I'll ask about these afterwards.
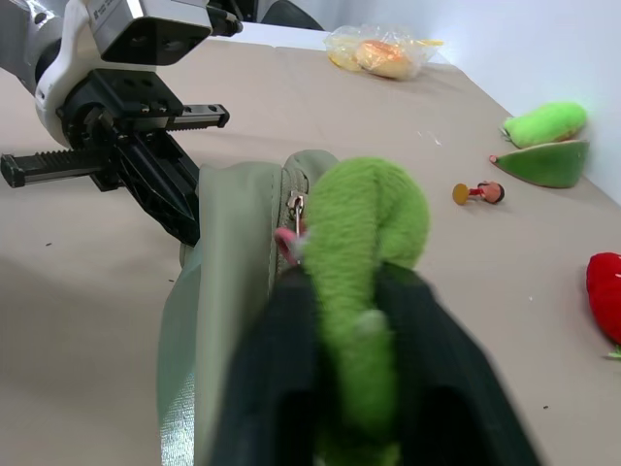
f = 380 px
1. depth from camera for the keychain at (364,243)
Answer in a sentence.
Judging by eye, the keychain at (364,243) is 8.2cm from the camera.
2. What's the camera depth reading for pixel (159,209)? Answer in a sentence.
Seen from the camera, pixel (159,209) lies at a depth of 18.5cm.
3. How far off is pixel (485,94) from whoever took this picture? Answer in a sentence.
The image puts pixel (485,94) at a depth of 69.6cm.
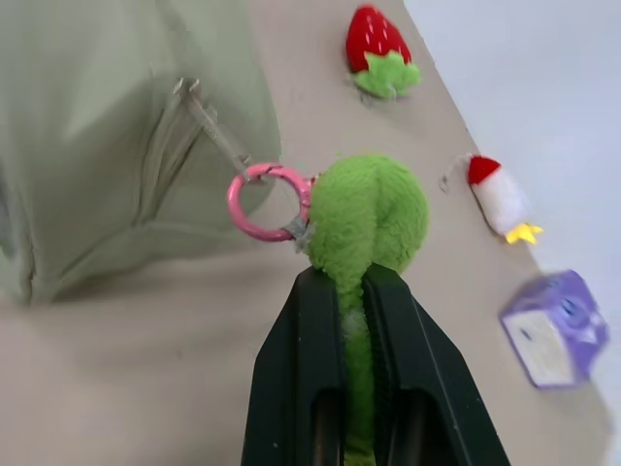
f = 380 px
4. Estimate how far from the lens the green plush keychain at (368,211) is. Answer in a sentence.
The green plush keychain at (368,211) lies at roughly 8.5cm from the camera.
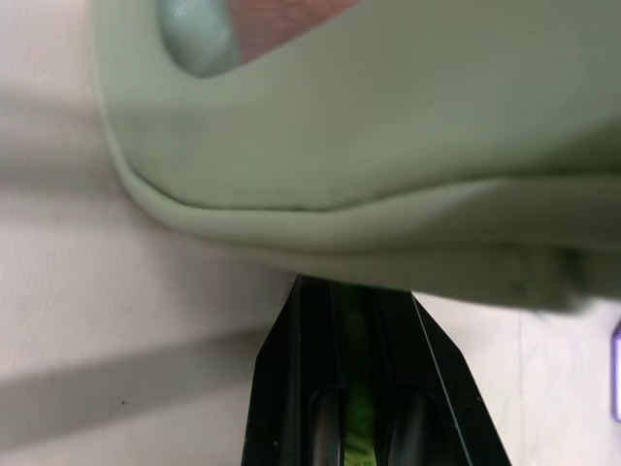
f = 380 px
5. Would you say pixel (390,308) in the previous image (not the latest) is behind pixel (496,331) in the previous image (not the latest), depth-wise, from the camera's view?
No.
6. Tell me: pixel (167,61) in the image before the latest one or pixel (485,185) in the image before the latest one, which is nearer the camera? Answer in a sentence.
Of the two, pixel (167,61) in the image before the latest one and pixel (485,185) in the image before the latest one, the one nearest the camera is pixel (167,61) in the image before the latest one.
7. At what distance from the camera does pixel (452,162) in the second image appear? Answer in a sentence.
Seen from the camera, pixel (452,162) in the second image lies at a depth of 49.9cm.
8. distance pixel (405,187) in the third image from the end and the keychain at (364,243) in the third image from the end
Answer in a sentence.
Going straight from pixel (405,187) in the third image from the end to the keychain at (364,243) in the third image from the end covers 2.0cm.
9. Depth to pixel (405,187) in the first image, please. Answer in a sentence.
Pixel (405,187) in the first image lies at roughly 9.2cm from the camera.
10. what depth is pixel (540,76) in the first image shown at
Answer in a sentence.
The range from the camera to pixel (540,76) in the first image shown is 59.5cm.
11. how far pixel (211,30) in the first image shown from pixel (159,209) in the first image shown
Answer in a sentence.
distance from pixel (211,30) in the first image shown to pixel (159,209) in the first image shown is roughly 9.4cm
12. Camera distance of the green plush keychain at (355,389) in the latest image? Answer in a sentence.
The range from the camera to the green plush keychain at (355,389) in the latest image is 6.5cm.
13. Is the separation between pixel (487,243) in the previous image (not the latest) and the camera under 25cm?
No.
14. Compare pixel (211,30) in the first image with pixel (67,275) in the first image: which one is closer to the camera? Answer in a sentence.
Looking at pixel (211,30) in the first image and pixel (67,275) in the first image, what sits nearer the lens is pixel (211,30) in the first image.
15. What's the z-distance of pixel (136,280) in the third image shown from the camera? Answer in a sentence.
The distance between the camera and pixel (136,280) in the third image shown comes out to 8.4cm.
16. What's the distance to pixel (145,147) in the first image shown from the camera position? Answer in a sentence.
Seen from the camera, pixel (145,147) in the first image shown lies at a depth of 18.4cm.
